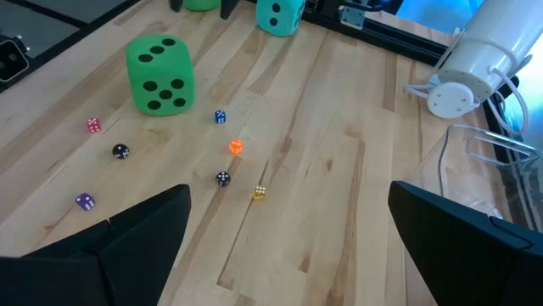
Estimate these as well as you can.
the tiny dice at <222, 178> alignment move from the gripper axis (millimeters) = left 68 / down 93
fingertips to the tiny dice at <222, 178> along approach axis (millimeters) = 207
